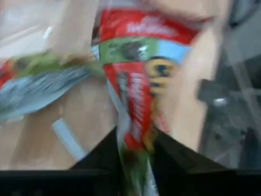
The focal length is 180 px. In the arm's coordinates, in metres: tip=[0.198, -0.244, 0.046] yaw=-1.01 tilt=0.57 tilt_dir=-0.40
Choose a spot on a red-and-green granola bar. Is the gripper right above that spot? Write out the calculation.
Red-and-green granola bar: at (137, 103)
Going straight down, the gripper lands at: (100, 119)
Offset right in the image ≈ -0.017 m, ignoring height (the point only appears right of the landing spot because of the viewpoint)
Offset up in the image ≈ 0.019 m
Image right, in the arm's axes = (cos(yaw), sin(yaw)) = (cos(-1.01), sin(-1.01)) = (0.532, -0.847)
Image up, in the arm's axes = (-sin(yaw), cos(yaw)) = (0.847, 0.532)
Move = offset right · image right + offset up · image up = -0.017 · (0.532, -0.847) + 0.019 · (0.847, 0.532) = (0.007, 0.025) m
New position = tip + move = (0.198, -0.244) + (0.007, 0.025) = (0.205, -0.219) m
Distance to move = √(0.007² + 0.025²) = 0.026 m
Lined up (within 0.02 m)? 0.026 ≥ 0.02, so no
